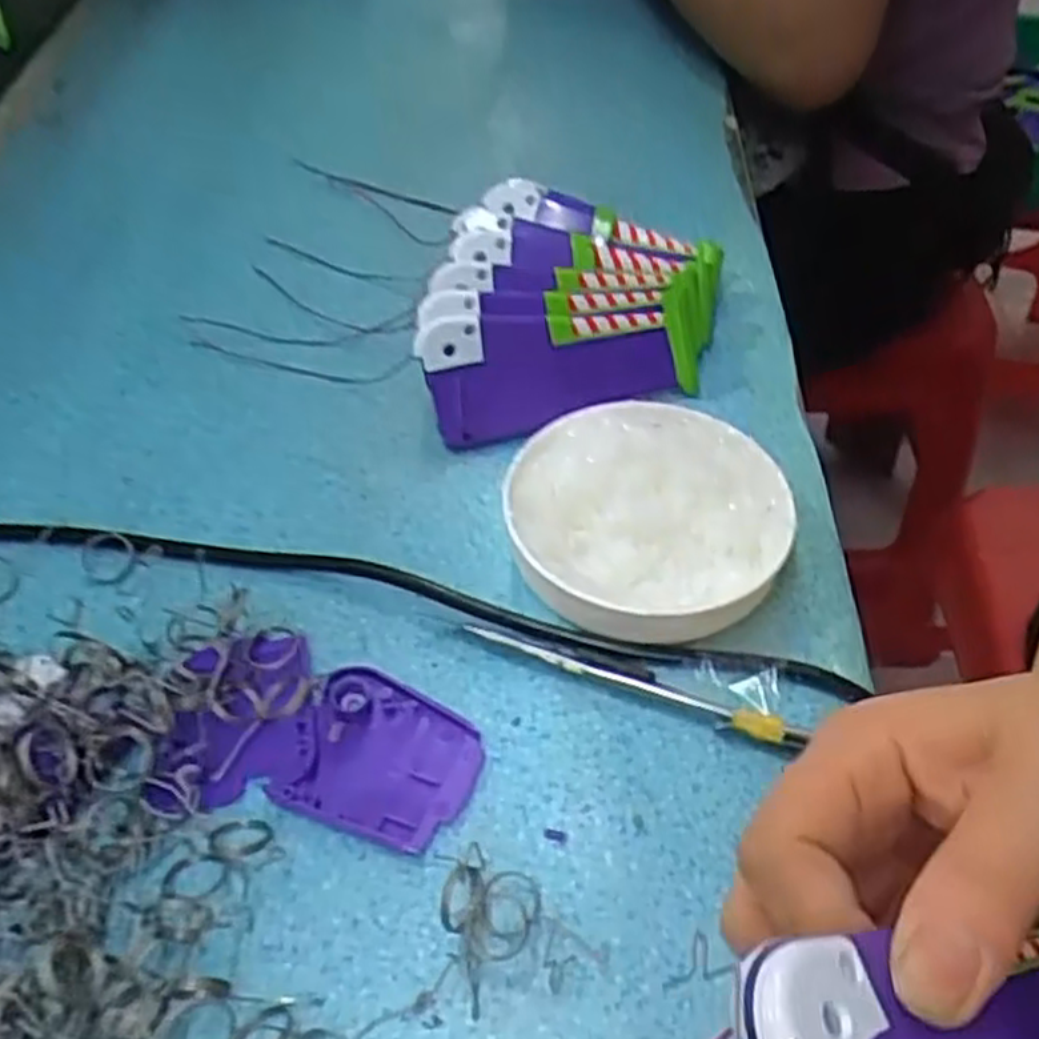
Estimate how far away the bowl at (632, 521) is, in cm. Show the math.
Edge pixels: (503, 518), (797, 518)
Actual size ≈ 11.3 cm
Size in pixels = 797 - 503 = 294 px
Focal length ≈ 980 px
Depth = focal length × actual size / size in pixels = 980 × 11.3 / 294 = 37.7 cm
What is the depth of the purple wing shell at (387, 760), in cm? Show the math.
Edge pixels: (310, 709), (473, 796)
Actual size ≈ 5.9 cm
Size in pixels = √((473 - 310)² + (796 - 709)²) = 185 px
Depth = focal length × actual size / size in pixels = 980 × 5.9 / 185 = 31.3 cm
